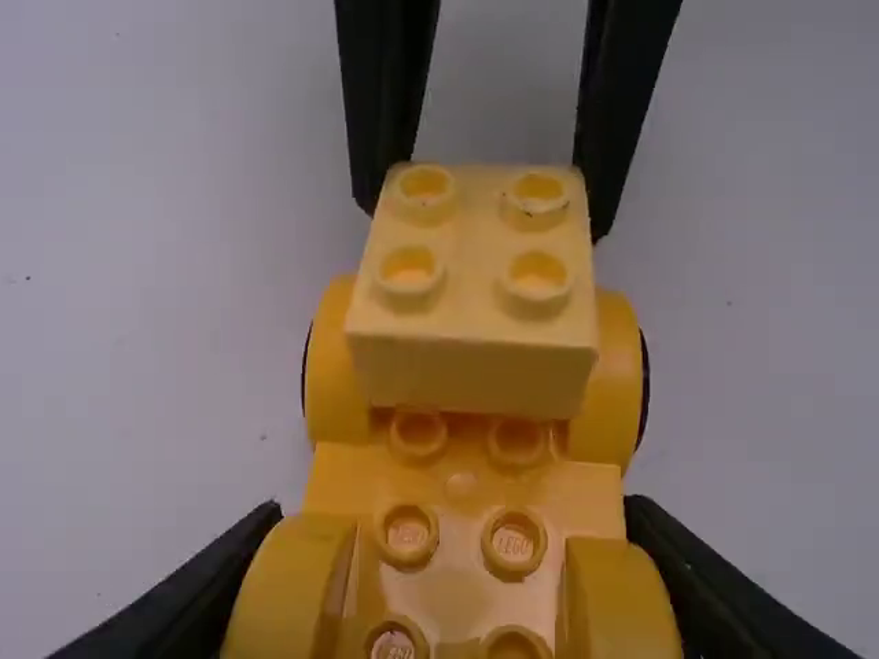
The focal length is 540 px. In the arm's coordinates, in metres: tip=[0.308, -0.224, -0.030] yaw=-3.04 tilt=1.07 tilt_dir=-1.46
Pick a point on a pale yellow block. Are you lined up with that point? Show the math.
Pale yellow block: pixel (473, 295)
Going straight down, the gripper lands at: (454, 529)
Offset right in the image ≈ 0.004 m
Offset up in the image ≈ 0.019 m
Image right, in the arm's axes = (cos(yaw), sin(yaw)) = (cos(-3.04), sin(-3.04)) = (-0.995, -0.101)
Image up, in the arm's axes = (-sin(yaw), cos(yaw)) = (0.101, -0.995)
Move = offset right * image right + offset up * image up = 0.004 * (-0.995, -0.101) + 0.019 * (0.101, -0.995) = (-0.002, -0.019) m
New position = tip + move = (0.308, -0.224) + (-0.002, -0.019) = (0.306, -0.243) m
Length of the move = sqrt((-0.002)^2 + (-0.019)^2) = 0.019 m
Lined up (within 0.02 m)? 0.019 < 0.02, so yes
